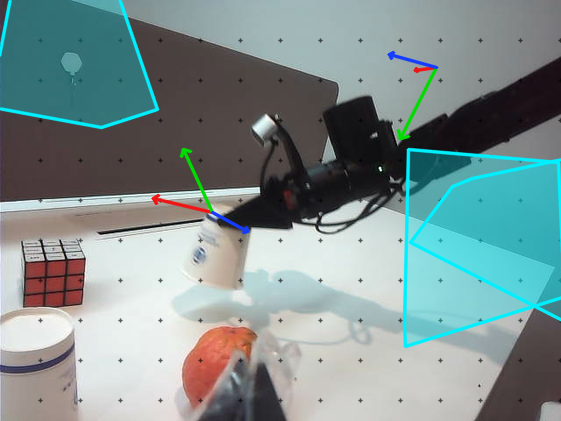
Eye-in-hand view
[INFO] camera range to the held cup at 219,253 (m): 0.448
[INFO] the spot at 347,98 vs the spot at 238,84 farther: spot at 347,98
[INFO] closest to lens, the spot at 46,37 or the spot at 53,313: spot at 53,313
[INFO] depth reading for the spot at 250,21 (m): 1.714
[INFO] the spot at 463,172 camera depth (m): 1.292
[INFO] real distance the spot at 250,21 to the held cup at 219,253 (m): 1.532
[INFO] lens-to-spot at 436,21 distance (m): 1.293
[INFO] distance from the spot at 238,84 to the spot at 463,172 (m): 0.798
